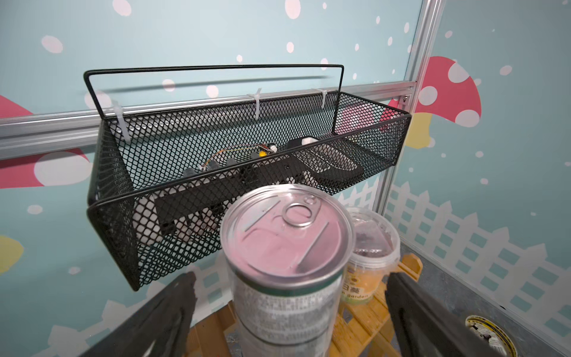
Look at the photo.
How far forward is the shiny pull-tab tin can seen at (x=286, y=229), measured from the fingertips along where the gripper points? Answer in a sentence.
Depth-wise, along the approach, the shiny pull-tab tin can lies in front of the fingers by 0.9 inches.
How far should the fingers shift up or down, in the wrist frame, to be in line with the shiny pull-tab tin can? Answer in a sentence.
Aligning the fingers with the shiny pull-tab tin can, as seen in the wrist camera, takes a vertical move of 0.4 inches up.
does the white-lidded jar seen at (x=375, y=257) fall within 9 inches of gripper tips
yes
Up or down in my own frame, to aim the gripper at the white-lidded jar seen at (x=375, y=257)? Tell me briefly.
Move the gripper down.
